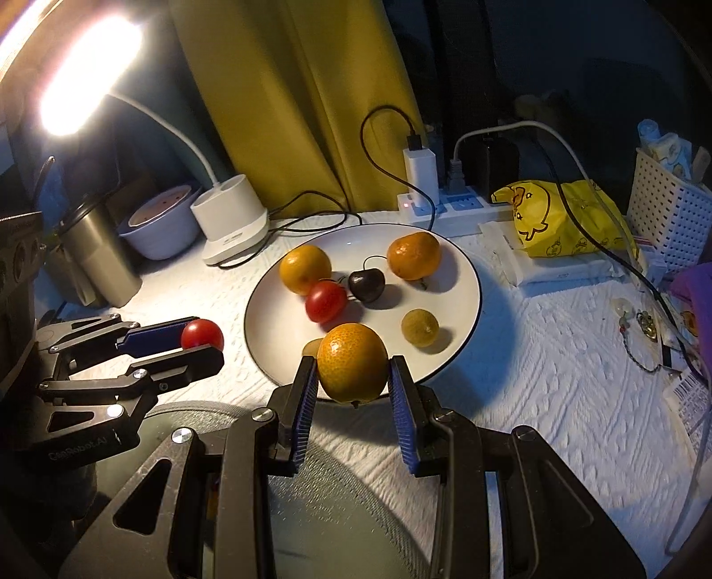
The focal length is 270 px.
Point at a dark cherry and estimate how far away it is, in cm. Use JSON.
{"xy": [366, 285], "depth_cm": 20.4}
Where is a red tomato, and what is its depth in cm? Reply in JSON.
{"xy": [325, 301], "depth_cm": 19.7}
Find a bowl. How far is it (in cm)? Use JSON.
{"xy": [160, 227], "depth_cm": 30.3}
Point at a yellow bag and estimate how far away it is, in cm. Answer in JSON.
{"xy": [560, 218], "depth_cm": 16.3}
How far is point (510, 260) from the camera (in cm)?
20.4
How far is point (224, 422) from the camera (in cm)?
16.3
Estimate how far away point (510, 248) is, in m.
0.211
